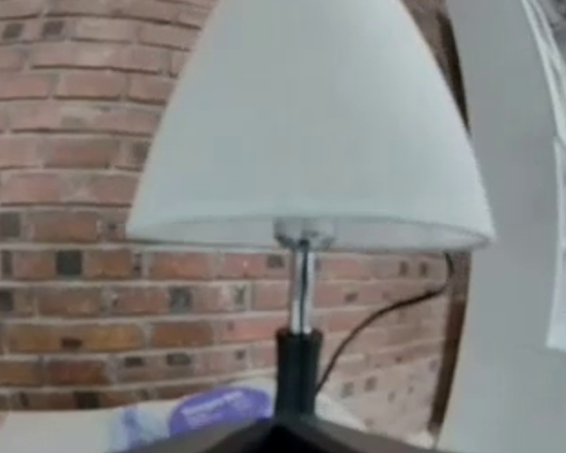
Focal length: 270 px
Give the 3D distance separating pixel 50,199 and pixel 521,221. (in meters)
0.965

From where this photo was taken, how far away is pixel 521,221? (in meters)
0.574

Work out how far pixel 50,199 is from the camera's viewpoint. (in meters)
0.339

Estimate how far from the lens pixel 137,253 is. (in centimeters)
39.1

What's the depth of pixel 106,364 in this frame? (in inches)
13.7

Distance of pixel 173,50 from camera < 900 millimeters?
yes

